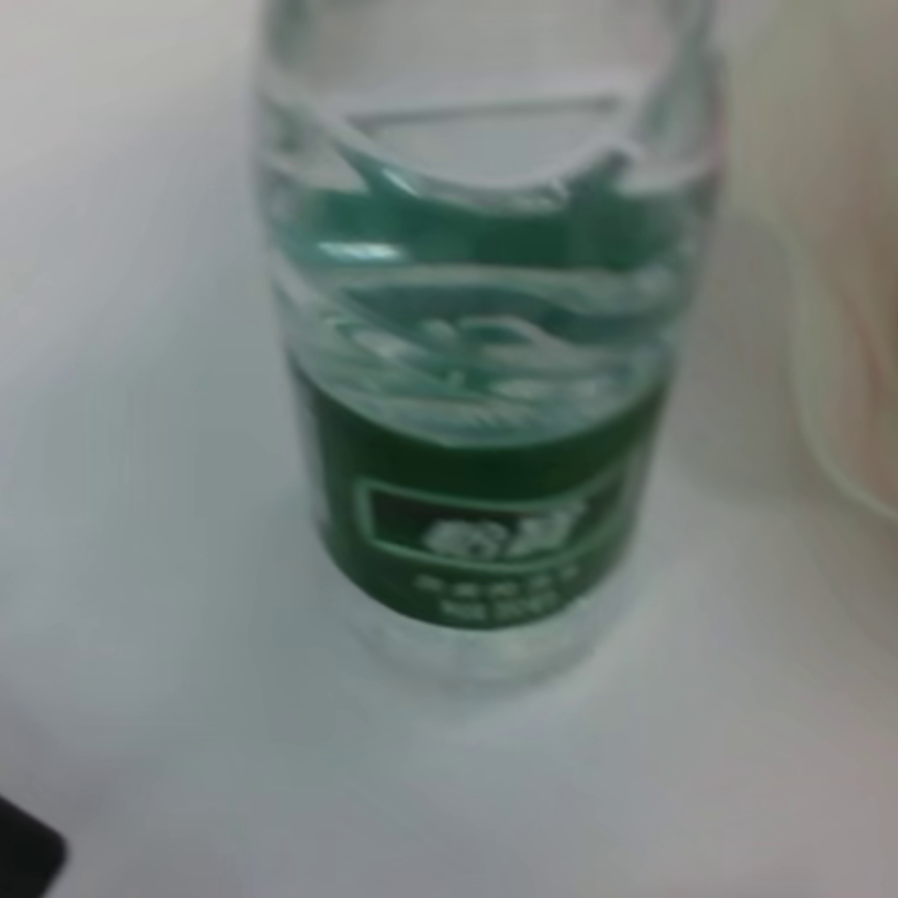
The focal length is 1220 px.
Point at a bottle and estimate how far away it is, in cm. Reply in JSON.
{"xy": [518, 257], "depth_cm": 13.9}
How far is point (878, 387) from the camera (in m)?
0.255
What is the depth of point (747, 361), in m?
0.269
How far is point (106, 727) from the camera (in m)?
0.231
